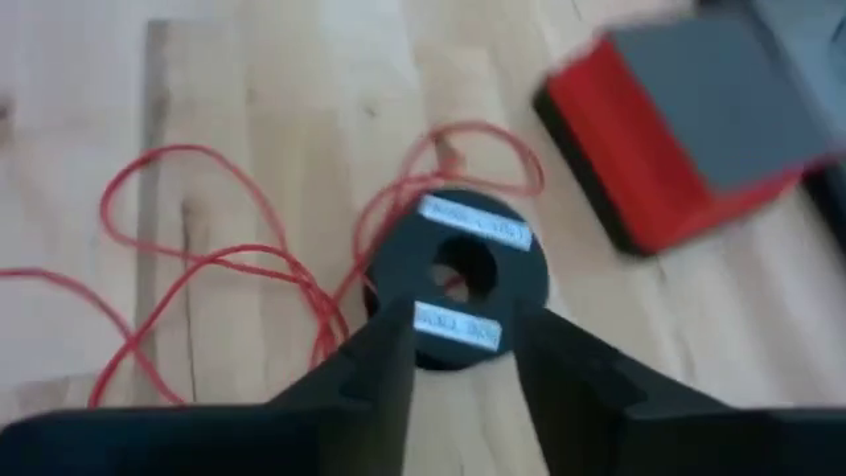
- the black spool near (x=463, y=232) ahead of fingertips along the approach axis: 57 millimeters.
